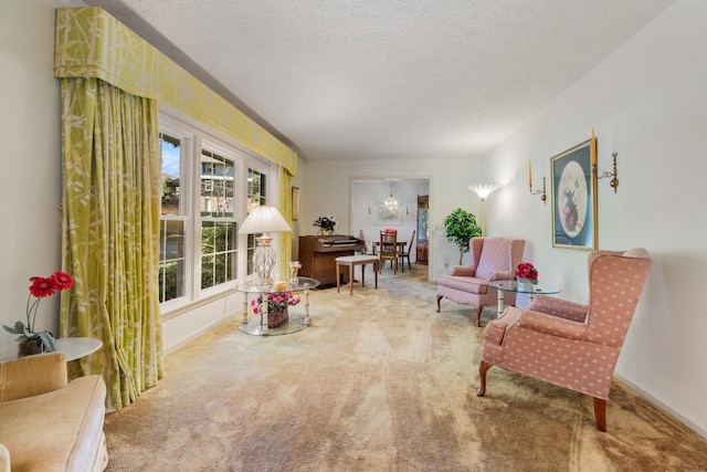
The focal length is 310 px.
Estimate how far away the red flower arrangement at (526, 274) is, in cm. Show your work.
Endpoints: (514, 273), (538, 273)
True span ~ 21.1 cm
Apparent span = 538 - 514 = 24 px
Depth = focal length * true span / apparent span = 310 * 21.1 / 24 = 272.5 cm
